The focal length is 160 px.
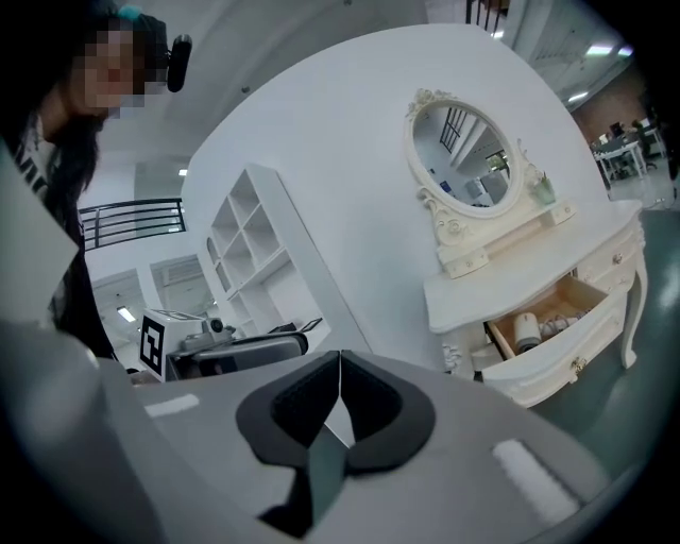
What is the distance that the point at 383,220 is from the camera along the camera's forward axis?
802 millimetres

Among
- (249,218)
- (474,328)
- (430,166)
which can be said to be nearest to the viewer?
(474,328)

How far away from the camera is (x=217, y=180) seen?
4.381 ft

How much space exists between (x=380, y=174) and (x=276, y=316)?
129.5cm

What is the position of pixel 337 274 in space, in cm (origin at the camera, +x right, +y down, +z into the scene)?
(-1.9, 2.5, 100.4)

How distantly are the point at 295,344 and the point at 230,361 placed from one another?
0.062 meters

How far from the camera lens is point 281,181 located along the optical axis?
1014 millimetres

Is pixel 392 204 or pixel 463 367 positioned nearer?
pixel 463 367

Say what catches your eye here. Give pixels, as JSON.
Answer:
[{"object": "drawer", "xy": [567, 361]}]

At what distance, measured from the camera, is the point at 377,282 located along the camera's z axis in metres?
0.902

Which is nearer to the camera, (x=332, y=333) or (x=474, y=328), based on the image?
(x=474, y=328)

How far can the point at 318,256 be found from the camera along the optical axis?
39.48 inches

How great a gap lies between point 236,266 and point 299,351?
53.03 inches

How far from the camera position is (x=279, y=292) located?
1267 millimetres

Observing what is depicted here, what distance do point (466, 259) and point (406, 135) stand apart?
63.0 centimetres

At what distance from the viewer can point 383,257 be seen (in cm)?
85.4

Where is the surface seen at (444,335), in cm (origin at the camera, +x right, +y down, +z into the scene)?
(29.1, 18.1, 38.4)

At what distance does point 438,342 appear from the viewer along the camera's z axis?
2.715ft
